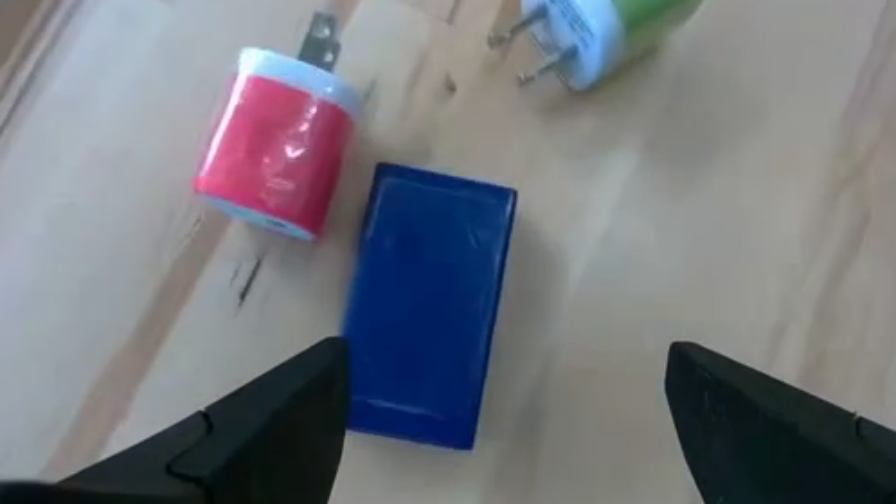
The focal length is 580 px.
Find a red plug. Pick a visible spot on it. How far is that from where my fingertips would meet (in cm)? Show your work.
Where the fingertips would meet: at (510, 376), depth ≈ 11.0 cm
Red plug: at (277, 146), depth ≈ 12.2 cm
Forward = object depth - fingertip depth = 12.2 - 11.0 = 1.2 cm
Right of the fingertips ≈ -4.7 cm
Down from the fingertips ≈ -4.6 cm
Straight-line distance = sqrt(forward^2 + right^2 + down^2) = sqrt(1.2^2 + (-4.7)^2 + (-4.6)^2) = 6.7 cm
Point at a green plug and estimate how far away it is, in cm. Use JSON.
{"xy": [619, 2], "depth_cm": 13.0}
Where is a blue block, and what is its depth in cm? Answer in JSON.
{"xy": [427, 303], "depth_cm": 13.1}
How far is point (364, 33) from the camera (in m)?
0.158
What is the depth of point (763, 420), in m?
0.078
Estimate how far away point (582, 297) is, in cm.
14.9
